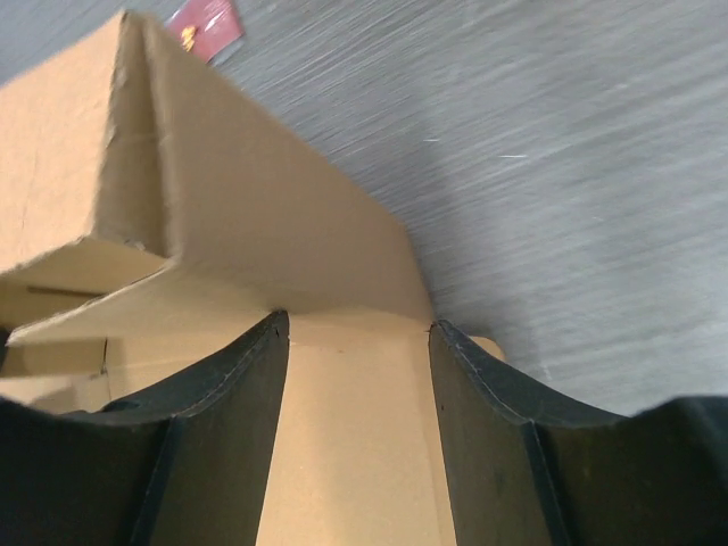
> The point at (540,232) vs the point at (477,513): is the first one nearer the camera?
no
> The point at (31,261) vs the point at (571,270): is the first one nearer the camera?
yes
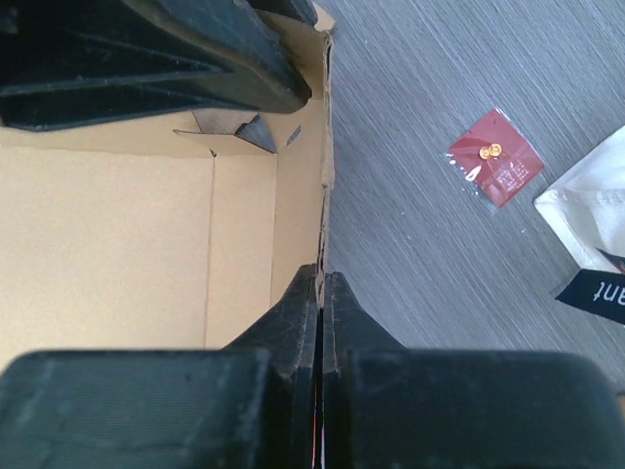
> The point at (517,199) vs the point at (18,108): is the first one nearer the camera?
no
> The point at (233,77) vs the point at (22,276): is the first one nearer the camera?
yes
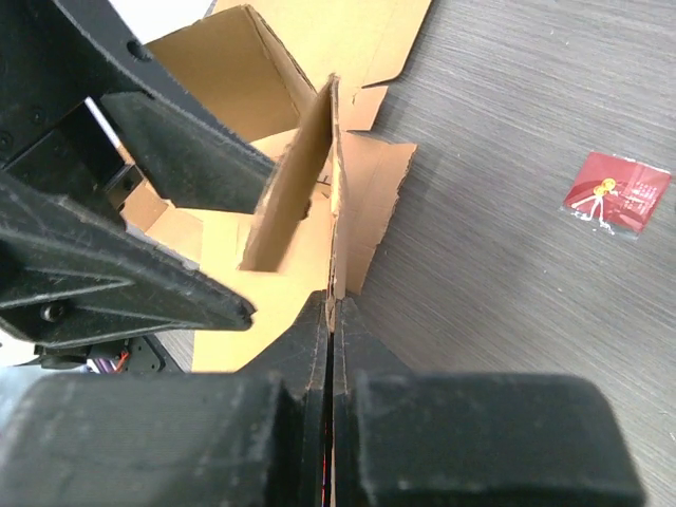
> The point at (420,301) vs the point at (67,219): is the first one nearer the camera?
no
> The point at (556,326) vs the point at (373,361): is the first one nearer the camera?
no
